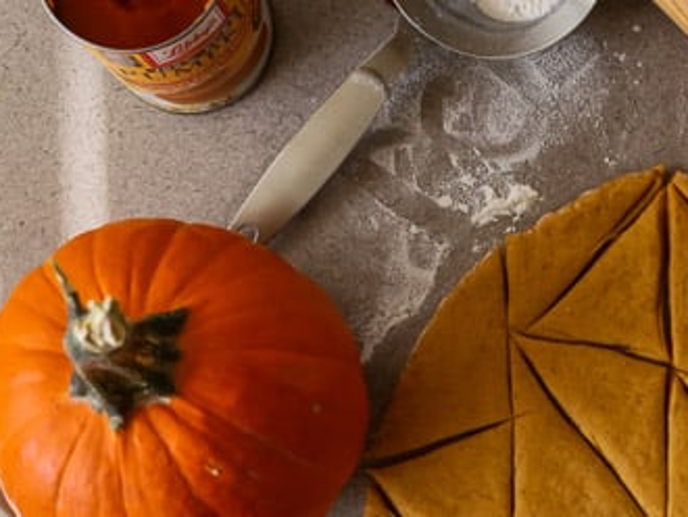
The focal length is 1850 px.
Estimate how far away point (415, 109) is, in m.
0.887
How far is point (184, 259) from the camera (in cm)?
77.1
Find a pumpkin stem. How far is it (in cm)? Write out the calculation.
Position in the image: (119, 353)
Edges: (51, 263), (161, 401)
Size in the image = √((161 − 51)² + (401 − 263)²) = 176 px
Real size ≈ 6.9 cm
Distance from the camera = focal length × real size ÷ size in the image = 1850 × 6.9 ÷ 176 = 72.5 cm
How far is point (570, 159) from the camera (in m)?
0.886
